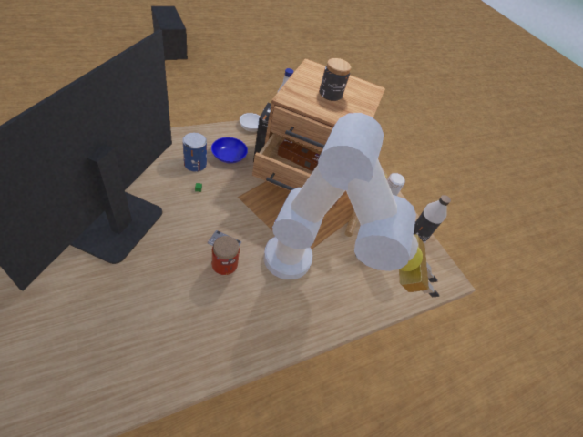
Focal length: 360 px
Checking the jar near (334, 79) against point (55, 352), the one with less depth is point (55, 352).
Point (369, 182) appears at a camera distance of 68.8 centimeters.
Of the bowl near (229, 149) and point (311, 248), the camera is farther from the bowl near (229, 149).
